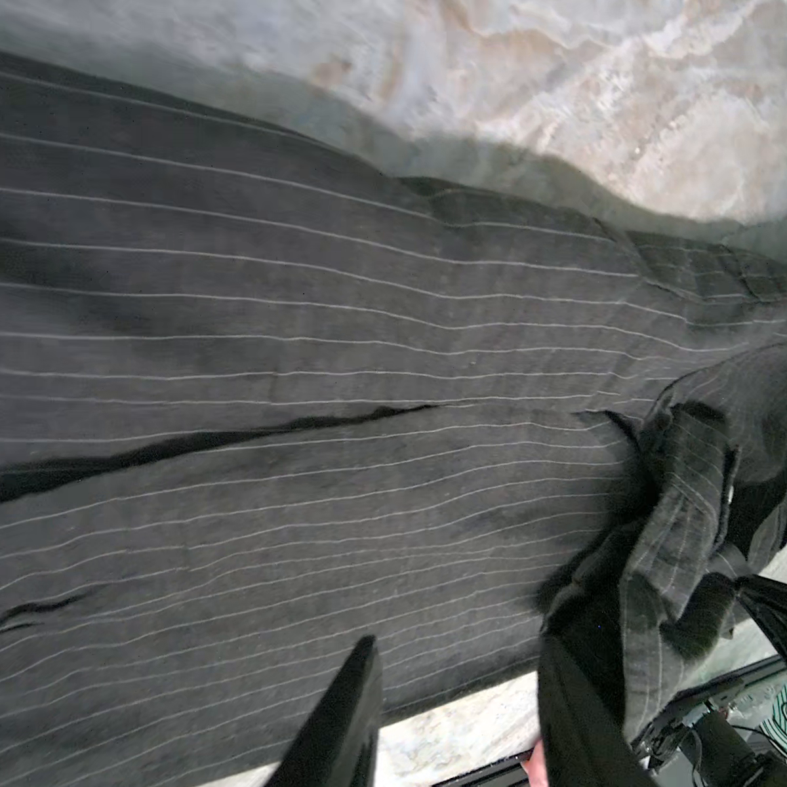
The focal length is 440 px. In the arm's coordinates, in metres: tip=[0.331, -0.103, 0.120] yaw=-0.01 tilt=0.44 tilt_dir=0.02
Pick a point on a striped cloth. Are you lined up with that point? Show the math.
Striped cloth: at (246, 340)
Spot straight below the gripper: (340, 415)
Gap right in the image ≈ -0.030 m
Gap up in the image ≈ 0.037 m
Image right, in the arm's axes = (cos(yaw), sin(yaw)) = (cos(-0.01), sin(-0.01)) = (1.000, -0.010)
Image up, in the arm's axes = (-sin(yaw), cos(yaw)) = (0.010, 1.000)
Move = gap right * image right + gap up * image up = -0.030 * (1.000, -0.010) + 0.037 * (0.010, 1.000) = (-0.030, 0.037) m
Goal = tip + move = (0.331, -0.103) + (-0.030, 0.037) = (0.301, -0.066) m
Length of the move = sqrt((-0.030)^2 + 0.037^2) = 0.048 m
Lined up (within 0.02 m)? 0.048 >= 0.02, so no
